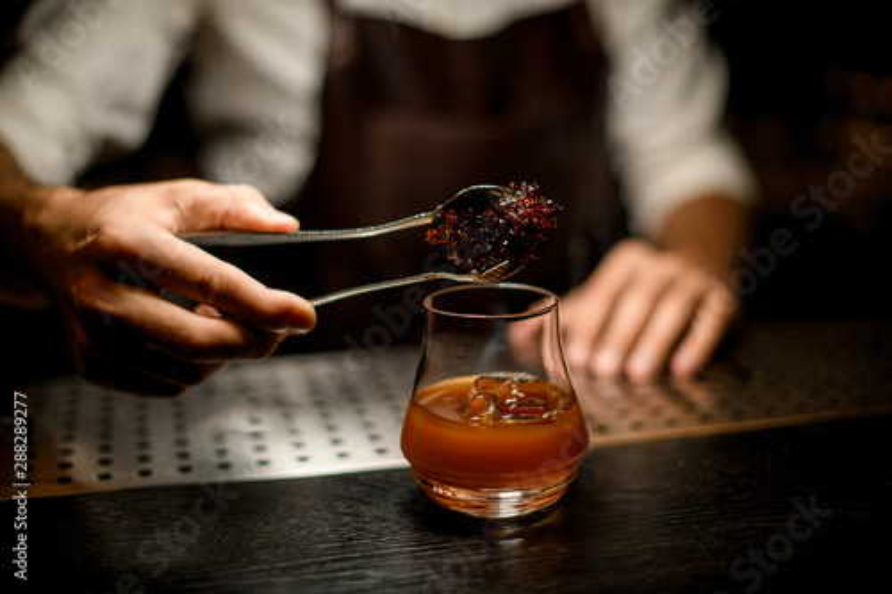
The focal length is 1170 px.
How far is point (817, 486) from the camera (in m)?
0.537
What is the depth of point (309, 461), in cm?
56.9
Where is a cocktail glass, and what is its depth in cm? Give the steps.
Location: (493, 402)
Opposite edges: (489, 284), (496, 516)
Apparent size = √((496 - 489)² + (516 - 284)²) = 232 px
True size ≈ 10.0 cm
Distance from the camera = focal length · true size / apparent size = 1170 · 10.0 / 232 = 50.4 cm
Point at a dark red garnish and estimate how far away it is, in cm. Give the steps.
Location: (496, 229)
Opposite edges: (427, 241), (561, 207)
Apparent size = √((561 - 427)² + (241 - 207)²) = 138 px
True size ≈ 6.1 cm
Distance from the camera = focal length · true size / apparent size = 1170 · 6.1 / 138 = 51.7 cm
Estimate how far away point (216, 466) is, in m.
0.562
